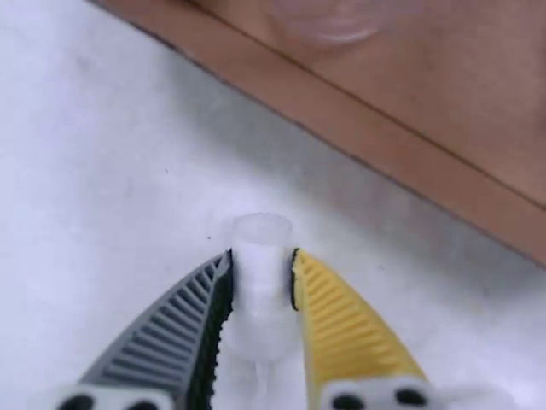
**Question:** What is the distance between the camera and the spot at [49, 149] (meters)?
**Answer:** 0.134 m

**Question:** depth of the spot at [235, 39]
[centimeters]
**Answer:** 10.8 cm

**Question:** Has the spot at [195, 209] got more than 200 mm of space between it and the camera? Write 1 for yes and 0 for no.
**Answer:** 0

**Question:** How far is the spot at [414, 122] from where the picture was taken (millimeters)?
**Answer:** 106 mm

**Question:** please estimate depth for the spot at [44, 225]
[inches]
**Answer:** 5.7 in

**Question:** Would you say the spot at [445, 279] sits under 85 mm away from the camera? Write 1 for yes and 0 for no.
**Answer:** 0

